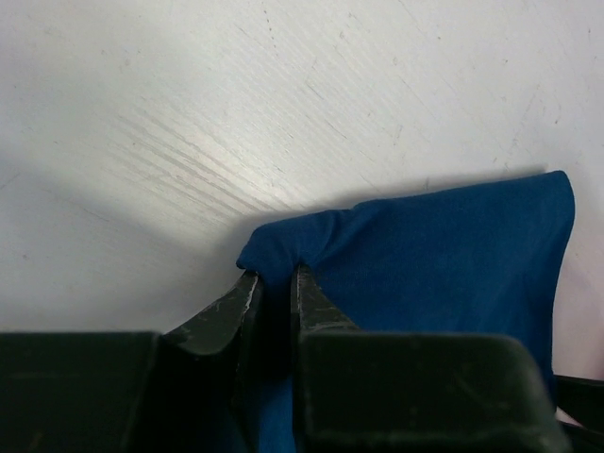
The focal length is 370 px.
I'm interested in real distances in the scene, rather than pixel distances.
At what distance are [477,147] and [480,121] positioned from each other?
14mm

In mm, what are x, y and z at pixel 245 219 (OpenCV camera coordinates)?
(-19, -4, 144)

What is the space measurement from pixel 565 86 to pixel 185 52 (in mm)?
237

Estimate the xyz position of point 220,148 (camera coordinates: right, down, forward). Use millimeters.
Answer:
(-27, -30, 134)

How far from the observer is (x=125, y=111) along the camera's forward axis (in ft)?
0.39

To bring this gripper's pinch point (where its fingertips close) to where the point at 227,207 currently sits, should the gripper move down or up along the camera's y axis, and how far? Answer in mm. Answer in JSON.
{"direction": "up", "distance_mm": 25}

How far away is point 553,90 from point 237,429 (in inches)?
10.32

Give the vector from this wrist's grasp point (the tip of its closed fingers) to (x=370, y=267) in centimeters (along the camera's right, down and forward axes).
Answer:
(4.0, 0.1, 2.2)

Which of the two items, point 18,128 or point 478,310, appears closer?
point 18,128

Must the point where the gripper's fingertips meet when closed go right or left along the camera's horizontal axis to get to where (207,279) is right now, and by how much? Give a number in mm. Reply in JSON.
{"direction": "left", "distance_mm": 28}

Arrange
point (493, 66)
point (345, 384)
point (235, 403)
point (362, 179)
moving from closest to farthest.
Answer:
point (345, 384) → point (235, 403) → point (362, 179) → point (493, 66)

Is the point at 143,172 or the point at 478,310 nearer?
the point at 143,172

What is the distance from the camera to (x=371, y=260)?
0.561 ft

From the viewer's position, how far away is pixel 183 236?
0.13 metres

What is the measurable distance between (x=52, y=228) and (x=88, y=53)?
0.05 meters

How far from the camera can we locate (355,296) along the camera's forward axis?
169mm

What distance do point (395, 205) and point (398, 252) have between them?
2.3cm

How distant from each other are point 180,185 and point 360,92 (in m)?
0.09

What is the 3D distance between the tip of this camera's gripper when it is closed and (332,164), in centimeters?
5.0

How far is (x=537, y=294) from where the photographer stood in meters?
0.24

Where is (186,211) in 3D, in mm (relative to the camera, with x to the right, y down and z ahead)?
(-39, -7, 133)

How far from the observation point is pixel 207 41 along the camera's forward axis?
12.5 centimetres

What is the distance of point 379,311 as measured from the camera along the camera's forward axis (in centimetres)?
17.7

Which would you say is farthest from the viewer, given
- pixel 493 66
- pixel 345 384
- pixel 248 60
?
pixel 493 66

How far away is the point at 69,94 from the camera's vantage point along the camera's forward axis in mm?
109

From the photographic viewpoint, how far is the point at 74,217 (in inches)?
4.56
